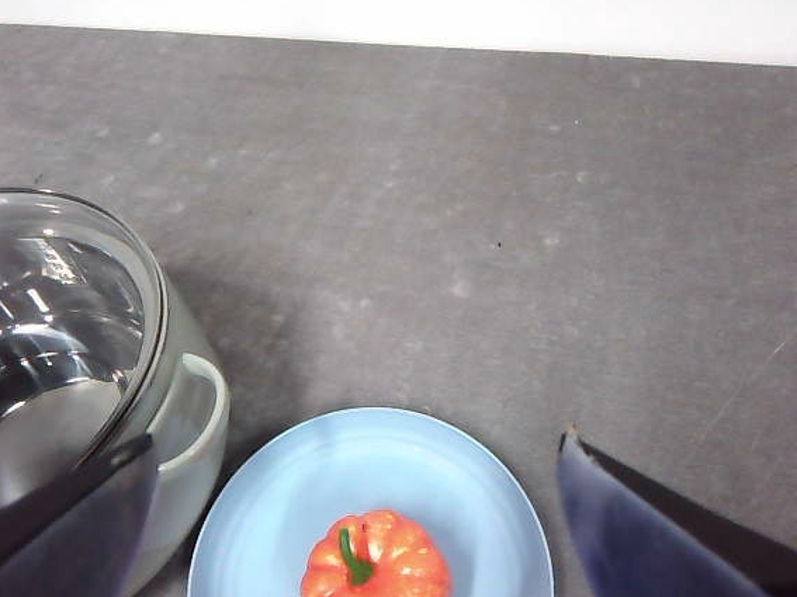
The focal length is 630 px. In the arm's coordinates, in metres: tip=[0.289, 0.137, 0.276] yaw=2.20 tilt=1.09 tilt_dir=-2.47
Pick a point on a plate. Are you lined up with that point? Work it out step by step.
Plate: at (263, 555)
Going straight down, the gripper lands: below the picture
Offset right in the picture: about -0.074 m
Offset up in the picture: about 0.080 m
Picture right, in the arm's axes = (cos(yaw), sin(yaw)) = (cos(2.20), sin(2.20)) = (-0.589, 0.808)
Picture up, in the arm's axes = (-sin(yaw), cos(yaw)) = (-0.808, -0.589)
Move = offset right * picture right + offset up * picture up = -0.074 * (-0.589, 0.808) + 0.080 * (-0.808, -0.589) = (-0.021, -0.107) m
Goal = tip + move = (0.289, 0.137) + (-0.021, -0.107) = (0.268, 0.030) m
Length of the move = sqrt((-0.021)^2 + (-0.107)^2) = 0.109 m
Lined up (within 0.02 m)? 0.109 >= 0.02, so no
